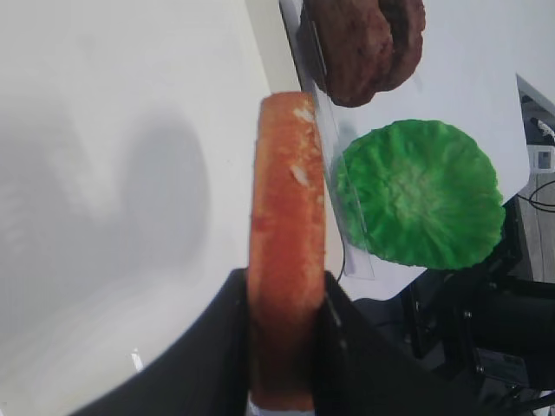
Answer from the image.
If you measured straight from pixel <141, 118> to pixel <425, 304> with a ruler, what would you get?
around 37.1 cm
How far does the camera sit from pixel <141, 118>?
around 25.4 cm
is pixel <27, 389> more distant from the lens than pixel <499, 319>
nope
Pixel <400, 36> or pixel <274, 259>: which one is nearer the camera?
pixel <274, 259>
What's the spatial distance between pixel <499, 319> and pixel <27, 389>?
around 44.1 cm
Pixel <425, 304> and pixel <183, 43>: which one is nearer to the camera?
pixel <183, 43>
